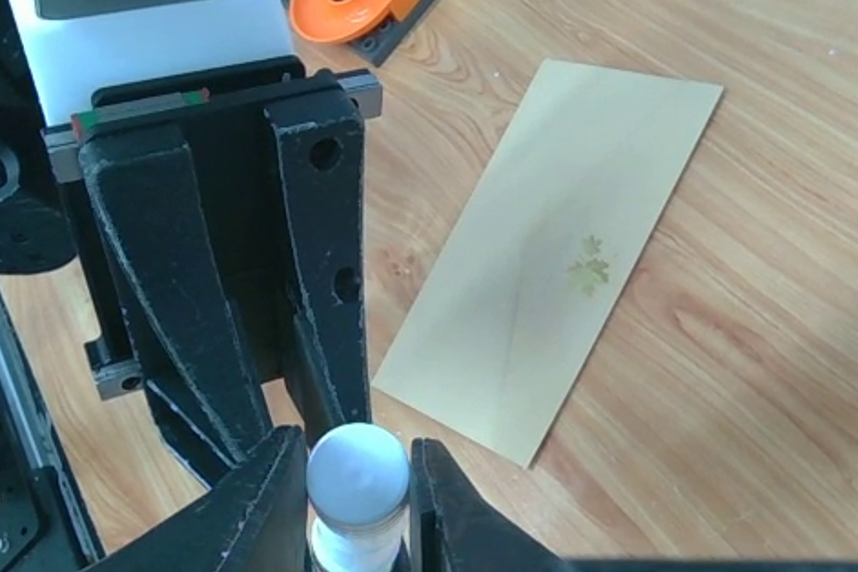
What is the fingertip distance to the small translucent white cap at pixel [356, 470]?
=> Estimated at 0.3 in.
